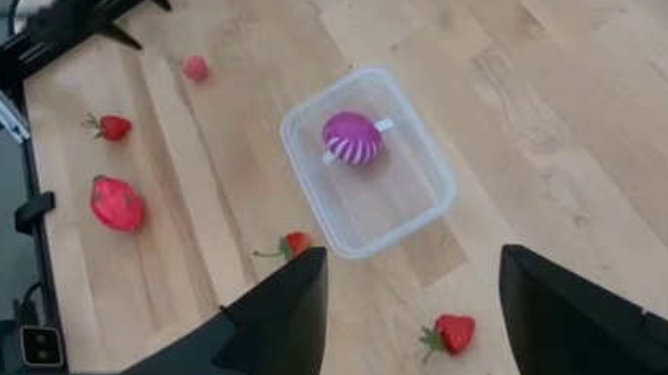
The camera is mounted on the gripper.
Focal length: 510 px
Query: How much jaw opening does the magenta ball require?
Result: about 5.5 centimeters
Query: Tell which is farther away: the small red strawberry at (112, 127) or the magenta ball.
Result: the small red strawberry
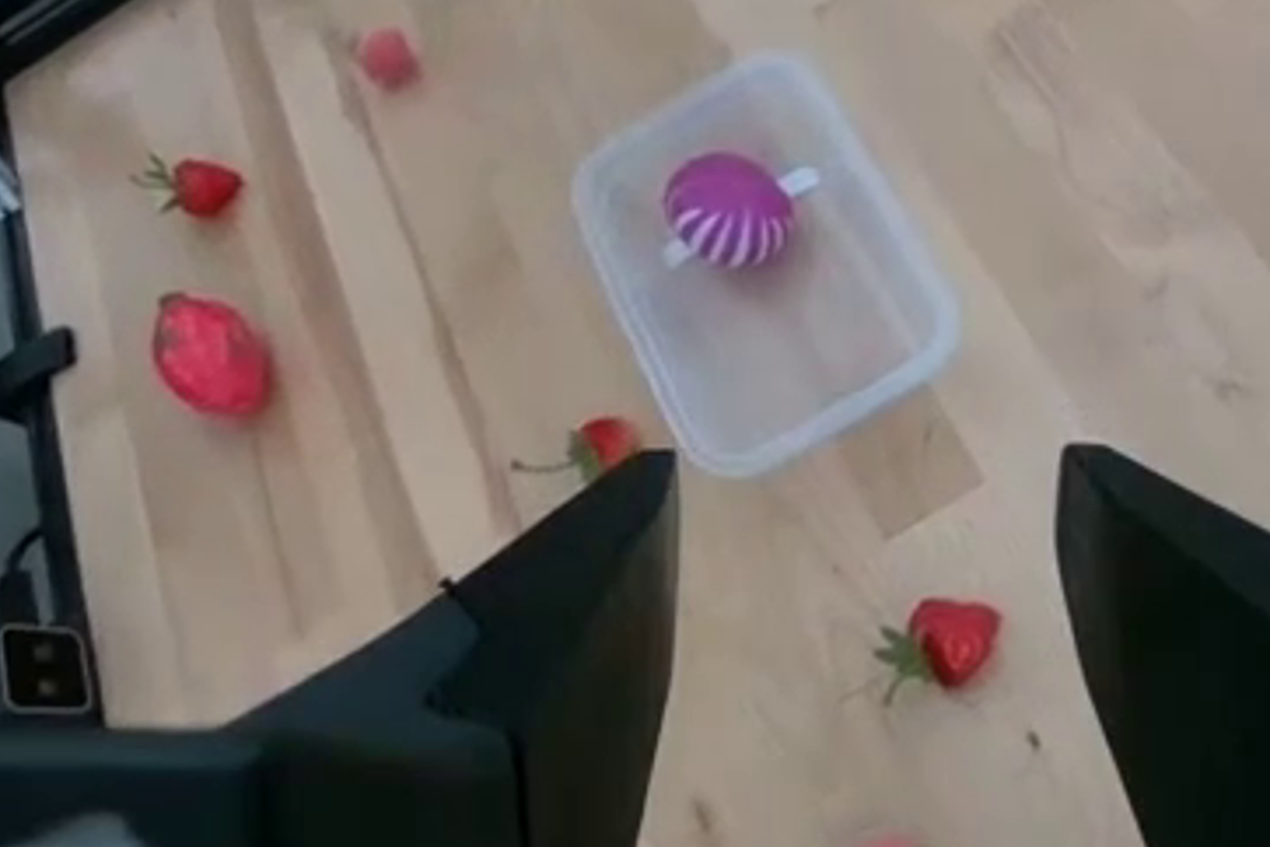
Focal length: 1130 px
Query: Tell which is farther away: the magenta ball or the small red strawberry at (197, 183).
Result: the small red strawberry
